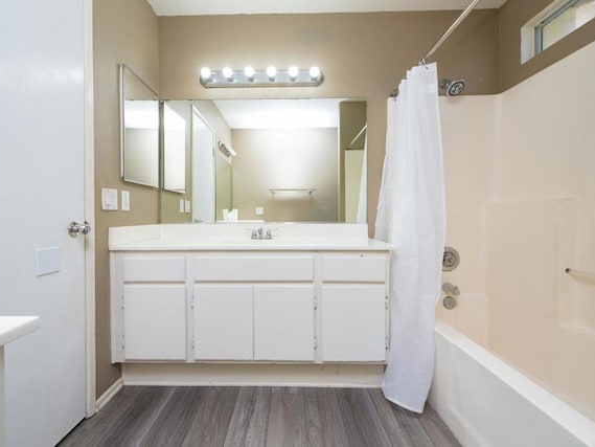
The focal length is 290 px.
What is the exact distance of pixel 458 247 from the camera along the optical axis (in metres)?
2.15

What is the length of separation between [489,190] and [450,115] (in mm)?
612

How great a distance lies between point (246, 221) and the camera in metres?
2.15

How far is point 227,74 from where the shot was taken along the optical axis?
81.6 inches

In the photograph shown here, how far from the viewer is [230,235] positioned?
214 centimetres

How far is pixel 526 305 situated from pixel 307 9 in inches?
95.9

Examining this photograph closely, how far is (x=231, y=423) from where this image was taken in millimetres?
1412

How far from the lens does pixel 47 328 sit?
1167 mm

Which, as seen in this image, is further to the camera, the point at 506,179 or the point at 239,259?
the point at 506,179

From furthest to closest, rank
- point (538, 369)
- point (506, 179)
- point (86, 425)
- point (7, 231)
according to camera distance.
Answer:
point (506, 179) > point (538, 369) > point (86, 425) > point (7, 231)

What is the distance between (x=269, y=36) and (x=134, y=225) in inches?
65.3

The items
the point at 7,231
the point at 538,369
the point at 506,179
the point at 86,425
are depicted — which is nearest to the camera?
the point at 7,231

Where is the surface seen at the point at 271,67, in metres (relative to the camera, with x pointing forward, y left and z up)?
(2.07, 0.20, 1.13)

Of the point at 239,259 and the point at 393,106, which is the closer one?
the point at 239,259

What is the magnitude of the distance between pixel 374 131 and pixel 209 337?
1791 millimetres

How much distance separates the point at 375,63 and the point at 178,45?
58.0 inches

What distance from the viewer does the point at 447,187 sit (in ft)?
7.09

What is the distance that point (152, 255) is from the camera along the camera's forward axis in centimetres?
162

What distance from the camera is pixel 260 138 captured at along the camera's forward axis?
6.97 feet

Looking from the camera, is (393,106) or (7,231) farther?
(393,106)

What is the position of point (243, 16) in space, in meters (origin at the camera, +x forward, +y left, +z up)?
(2.11, 0.41, 1.53)

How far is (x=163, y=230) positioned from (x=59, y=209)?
34.9 inches

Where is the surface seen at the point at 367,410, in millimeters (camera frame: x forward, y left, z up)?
(1543, -365, -990)
